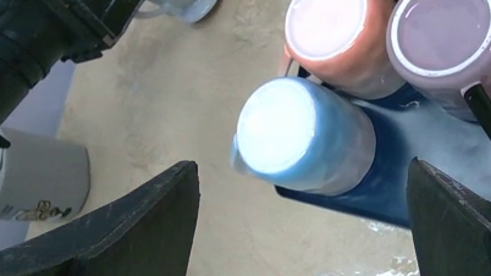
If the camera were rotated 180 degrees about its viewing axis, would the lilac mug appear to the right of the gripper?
No.
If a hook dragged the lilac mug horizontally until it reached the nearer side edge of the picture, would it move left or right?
Right.
